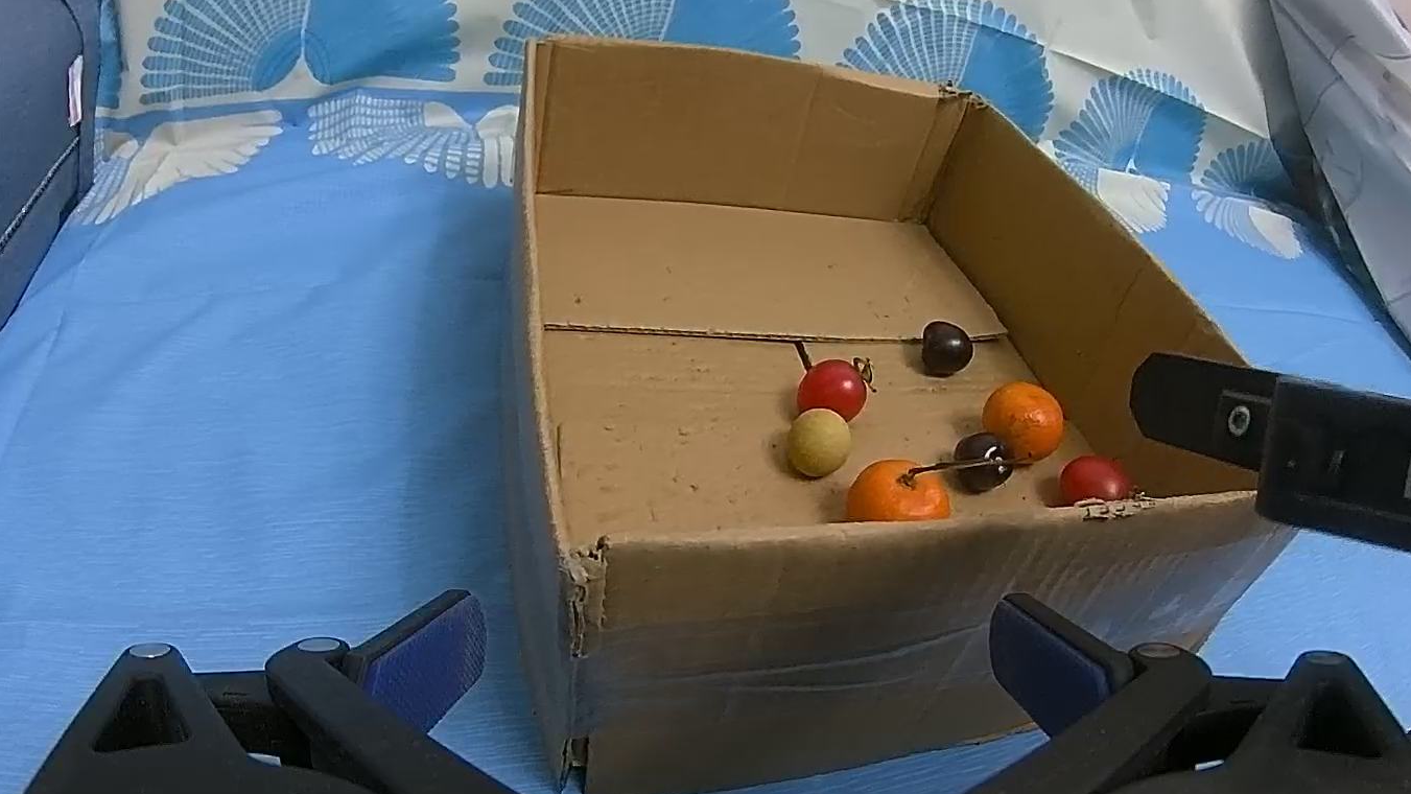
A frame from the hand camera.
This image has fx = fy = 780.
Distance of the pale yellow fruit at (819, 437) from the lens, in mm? 322
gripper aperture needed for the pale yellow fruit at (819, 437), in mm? 27
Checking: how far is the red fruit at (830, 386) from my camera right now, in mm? 348
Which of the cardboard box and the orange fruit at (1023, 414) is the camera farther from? cardboard box
